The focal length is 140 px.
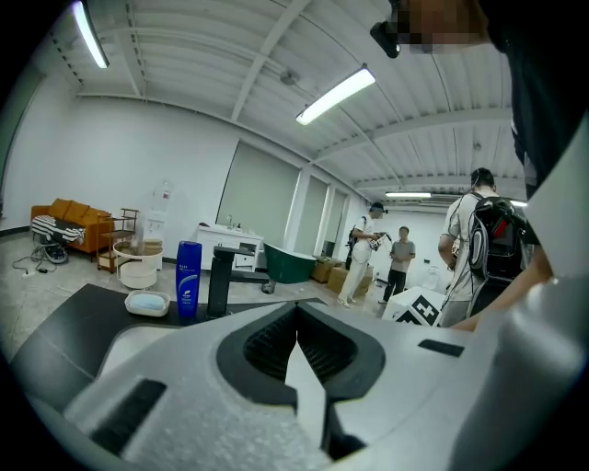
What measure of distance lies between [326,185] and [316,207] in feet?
2.57

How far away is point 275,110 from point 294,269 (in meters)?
3.01

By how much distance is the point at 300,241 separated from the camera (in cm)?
365.6

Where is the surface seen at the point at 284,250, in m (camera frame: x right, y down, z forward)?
(-0.227, 0.371, 3.116)

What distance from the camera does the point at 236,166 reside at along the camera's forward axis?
8.350 feet

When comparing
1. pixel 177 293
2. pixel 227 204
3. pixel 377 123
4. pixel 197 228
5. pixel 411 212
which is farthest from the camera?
pixel 411 212

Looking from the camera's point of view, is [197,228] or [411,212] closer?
[197,228]

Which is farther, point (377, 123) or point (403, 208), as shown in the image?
point (403, 208)

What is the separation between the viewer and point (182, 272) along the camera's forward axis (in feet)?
0.84

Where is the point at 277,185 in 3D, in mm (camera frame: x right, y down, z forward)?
(-403, -1142, 3109)

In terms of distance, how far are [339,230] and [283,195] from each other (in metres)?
2.31

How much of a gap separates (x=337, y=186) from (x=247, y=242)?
125.89 inches

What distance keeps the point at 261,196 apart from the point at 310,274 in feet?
6.97

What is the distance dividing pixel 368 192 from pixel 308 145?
8.861ft

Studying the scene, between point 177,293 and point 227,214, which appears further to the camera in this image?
point 227,214

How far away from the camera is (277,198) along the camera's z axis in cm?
315.8

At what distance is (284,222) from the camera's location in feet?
11.04

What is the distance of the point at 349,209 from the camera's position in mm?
4428

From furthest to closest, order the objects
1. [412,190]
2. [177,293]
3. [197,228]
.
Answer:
[412,190], [197,228], [177,293]

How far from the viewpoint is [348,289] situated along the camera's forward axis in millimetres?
2166

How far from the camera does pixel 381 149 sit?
87.62 inches

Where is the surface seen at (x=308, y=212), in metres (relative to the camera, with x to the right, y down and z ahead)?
(0.373, -0.576, 3.679)

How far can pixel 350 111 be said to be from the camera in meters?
1.62
